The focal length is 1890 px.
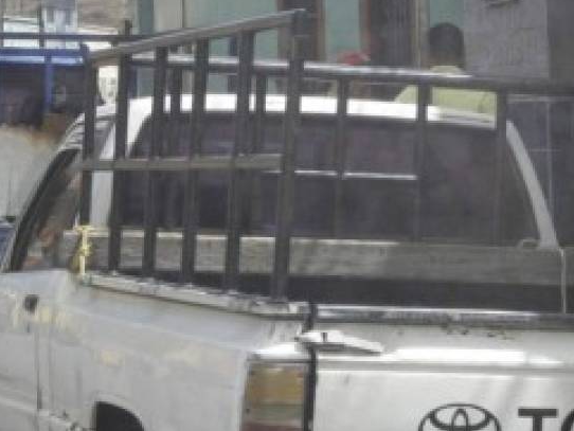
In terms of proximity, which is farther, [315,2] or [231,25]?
[315,2]

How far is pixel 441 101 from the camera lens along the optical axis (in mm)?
7730

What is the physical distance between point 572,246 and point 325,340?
2.55 meters

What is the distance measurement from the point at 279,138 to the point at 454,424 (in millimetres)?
2584

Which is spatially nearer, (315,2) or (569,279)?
(569,279)

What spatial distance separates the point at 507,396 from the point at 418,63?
5783 millimetres

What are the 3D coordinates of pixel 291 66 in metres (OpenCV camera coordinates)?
(0.01, -0.38, 4.77)

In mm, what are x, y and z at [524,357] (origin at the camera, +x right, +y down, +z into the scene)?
(577, 345, 4560)

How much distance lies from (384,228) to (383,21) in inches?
452

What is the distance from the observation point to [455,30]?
1129 centimetres

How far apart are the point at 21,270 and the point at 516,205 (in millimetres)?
1804

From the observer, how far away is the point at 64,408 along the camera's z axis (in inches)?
234

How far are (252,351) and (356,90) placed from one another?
266cm

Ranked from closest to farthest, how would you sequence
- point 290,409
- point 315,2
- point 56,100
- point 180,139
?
point 290,409 → point 180,139 → point 56,100 → point 315,2

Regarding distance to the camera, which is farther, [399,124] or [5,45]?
[5,45]

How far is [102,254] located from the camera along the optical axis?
606cm

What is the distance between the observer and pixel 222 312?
4.79m

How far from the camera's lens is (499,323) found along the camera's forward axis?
15.0 feet

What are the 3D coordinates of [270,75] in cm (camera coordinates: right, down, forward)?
(-5, -47, 629)

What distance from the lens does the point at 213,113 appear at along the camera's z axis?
6.62 metres

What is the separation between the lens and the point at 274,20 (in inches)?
189

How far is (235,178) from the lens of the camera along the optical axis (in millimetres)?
4964

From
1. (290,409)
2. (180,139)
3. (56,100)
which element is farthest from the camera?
(56,100)
